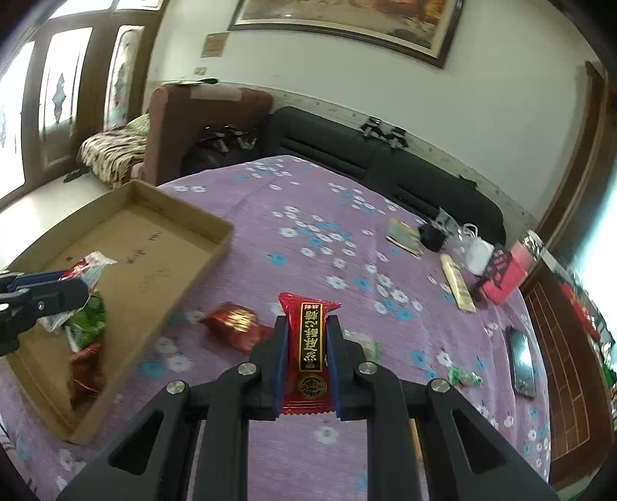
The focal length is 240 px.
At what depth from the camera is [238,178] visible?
468mm

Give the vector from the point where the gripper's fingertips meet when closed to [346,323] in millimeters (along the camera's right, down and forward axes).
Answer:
(45, 37, 142)

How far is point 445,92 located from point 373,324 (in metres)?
1.70

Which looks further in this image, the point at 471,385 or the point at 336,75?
the point at 336,75

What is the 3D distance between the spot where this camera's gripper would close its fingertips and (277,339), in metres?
0.04

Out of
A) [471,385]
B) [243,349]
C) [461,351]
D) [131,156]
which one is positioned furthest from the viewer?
[131,156]

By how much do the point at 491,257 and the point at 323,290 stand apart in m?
0.36

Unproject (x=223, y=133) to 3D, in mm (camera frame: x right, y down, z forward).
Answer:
(-512, -780, 1231)

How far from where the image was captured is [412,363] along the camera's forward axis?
247 mm

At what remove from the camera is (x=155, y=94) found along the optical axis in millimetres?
839

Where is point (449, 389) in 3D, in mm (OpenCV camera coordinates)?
(48, 44, 61)

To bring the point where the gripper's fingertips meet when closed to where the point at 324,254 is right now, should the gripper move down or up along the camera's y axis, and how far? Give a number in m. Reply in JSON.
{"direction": "up", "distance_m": 0.046}

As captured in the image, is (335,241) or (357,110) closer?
(335,241)

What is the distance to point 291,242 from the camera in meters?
0.36

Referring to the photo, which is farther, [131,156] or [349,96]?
[349,96]

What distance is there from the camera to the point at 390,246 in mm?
453

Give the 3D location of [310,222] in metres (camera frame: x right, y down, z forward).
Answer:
(0.006, -0.070, 0.426)

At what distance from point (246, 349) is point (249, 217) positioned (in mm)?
242

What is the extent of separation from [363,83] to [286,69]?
0.64 metres

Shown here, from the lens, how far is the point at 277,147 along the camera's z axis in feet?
4.85

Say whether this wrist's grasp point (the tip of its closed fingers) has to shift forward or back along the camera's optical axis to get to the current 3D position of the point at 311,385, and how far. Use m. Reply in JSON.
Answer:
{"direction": "back", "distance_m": 0.028}

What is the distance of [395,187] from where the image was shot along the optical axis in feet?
4.37

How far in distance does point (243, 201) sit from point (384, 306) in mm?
294

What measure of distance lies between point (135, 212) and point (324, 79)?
173.7 centimetres

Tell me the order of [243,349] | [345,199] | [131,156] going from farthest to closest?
[131,156], [345,199], [243,349]

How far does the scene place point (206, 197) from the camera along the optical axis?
378 millimetres

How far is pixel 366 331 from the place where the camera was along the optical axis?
0.27 metres
